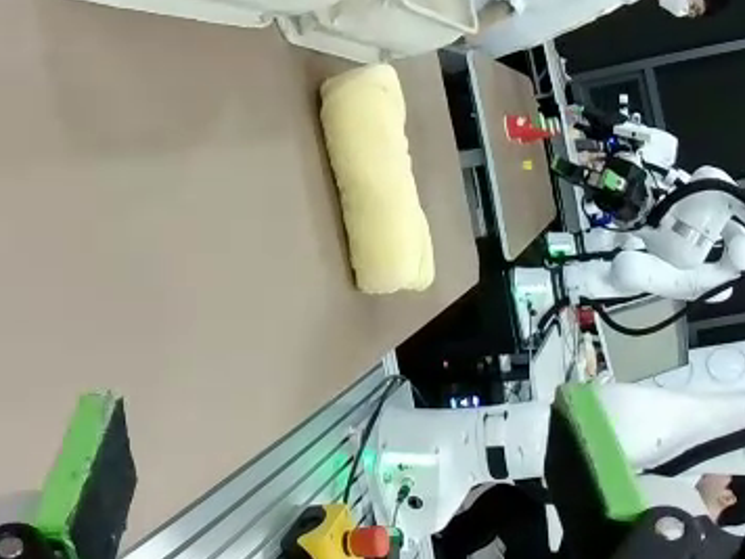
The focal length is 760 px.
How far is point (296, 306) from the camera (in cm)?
61.0
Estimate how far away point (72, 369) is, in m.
0.37
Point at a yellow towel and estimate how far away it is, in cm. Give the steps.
Position in the image: (377, 174)
Edge pixels: (354, 68), (397, 292)
Apparent size = √((397 − 354)² + (292 − 68)²) = 228 px
True size ≈ 20.9 cm
Distance = focal length × true size ÷ apparent size = 760 × 20.9 ÷ 228 = 69.7 cm
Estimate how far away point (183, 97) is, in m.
0.51
